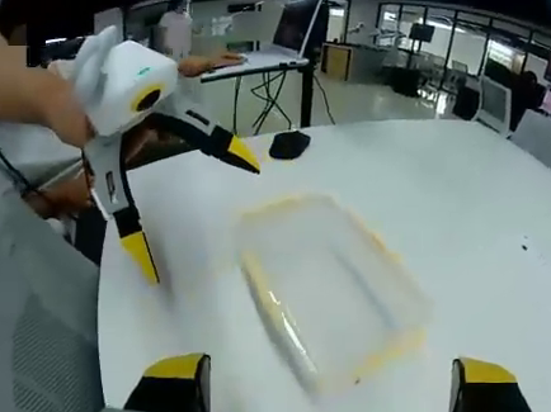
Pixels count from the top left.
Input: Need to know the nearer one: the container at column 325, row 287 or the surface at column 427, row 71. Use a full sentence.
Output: The container at column 325, row 287 and the surface at column 427, row 71 differ in depth, and the closer of them is the container at column 325, row 287.
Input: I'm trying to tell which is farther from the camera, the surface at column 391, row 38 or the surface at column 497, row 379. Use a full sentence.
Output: Of the surface at column 391, row 38 and the surface at column 497, row 379, the one farther from the camera is the surface at column 391, row 38.
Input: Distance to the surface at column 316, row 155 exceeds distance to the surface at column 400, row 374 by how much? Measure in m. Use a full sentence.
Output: The offset in depth of the surface at column 316, row 155 relative to the surface at column 400, row 374 is 0.32 m.
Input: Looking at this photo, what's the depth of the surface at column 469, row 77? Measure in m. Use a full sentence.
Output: Looking through the camera, the surface at column 469, row 77 is about 3.25 m away.
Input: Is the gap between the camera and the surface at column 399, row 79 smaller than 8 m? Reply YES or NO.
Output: YES
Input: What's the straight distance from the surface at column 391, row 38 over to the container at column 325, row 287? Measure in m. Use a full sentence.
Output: Measured in 3D, the distance from the surface at column 391, row 38 to the container at column 325, row 287 is 5.38 m.
